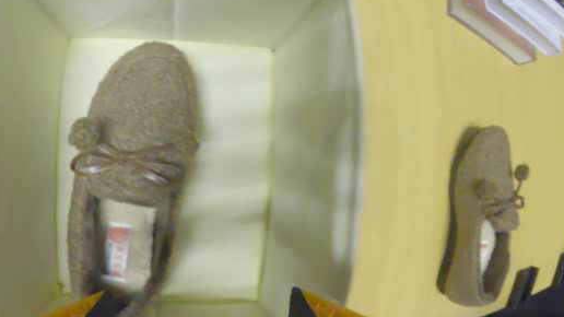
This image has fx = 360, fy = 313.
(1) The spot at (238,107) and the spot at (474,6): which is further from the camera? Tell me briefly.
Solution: Looks like the spot at (474,6).
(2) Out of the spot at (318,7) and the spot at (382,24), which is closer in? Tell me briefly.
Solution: The spot at (318,7), I think.
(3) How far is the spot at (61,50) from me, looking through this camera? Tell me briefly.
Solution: 25 centimetres, roughly.
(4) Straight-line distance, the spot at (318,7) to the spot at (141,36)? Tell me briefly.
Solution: Roughly 16 centimetres in a straight line.
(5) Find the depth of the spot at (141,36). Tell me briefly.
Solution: It's about 28 centimetres away.
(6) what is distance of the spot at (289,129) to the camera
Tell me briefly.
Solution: That's 27 centimetres.
